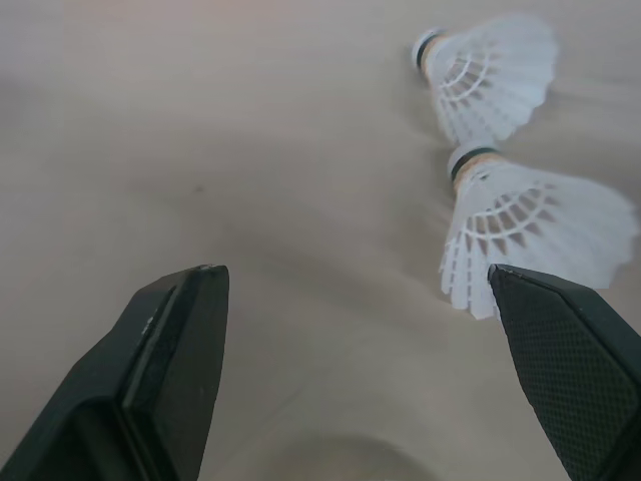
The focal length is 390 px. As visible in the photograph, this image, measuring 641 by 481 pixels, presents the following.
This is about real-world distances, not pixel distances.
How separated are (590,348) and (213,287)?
7.3cm

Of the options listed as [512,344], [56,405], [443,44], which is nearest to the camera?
[56,405]

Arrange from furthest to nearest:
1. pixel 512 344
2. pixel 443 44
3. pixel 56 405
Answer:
pixel 443 44 > pixel 512 344 > pixel 56 405

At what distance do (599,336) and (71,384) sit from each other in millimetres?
82

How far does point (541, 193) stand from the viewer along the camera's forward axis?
0.569 ft

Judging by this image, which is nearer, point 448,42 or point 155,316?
point 155,316

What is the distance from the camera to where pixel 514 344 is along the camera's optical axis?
9.1 cm

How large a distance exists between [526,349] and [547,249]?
0.292 feet

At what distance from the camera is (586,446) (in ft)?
0.216

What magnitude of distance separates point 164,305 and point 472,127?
0.191 m

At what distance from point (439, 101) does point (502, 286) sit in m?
0.153

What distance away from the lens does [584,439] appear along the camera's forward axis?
0.217ft

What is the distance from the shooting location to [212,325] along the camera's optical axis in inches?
3.35

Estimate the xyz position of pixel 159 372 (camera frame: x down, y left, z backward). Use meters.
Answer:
(0.019, 0.025, -0.059)

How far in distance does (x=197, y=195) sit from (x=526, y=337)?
0.160 meters

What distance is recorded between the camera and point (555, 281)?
8.1cm

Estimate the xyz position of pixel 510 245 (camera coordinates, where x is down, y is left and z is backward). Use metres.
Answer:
(0.001, -0.077, -0.161)

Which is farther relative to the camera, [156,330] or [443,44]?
[443,44]

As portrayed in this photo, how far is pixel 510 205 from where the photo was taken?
0.169m

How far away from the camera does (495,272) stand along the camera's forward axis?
0.332 feet

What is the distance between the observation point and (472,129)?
20.9cm

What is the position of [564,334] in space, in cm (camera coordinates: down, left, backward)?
(1.7, -4.4, -7.1)
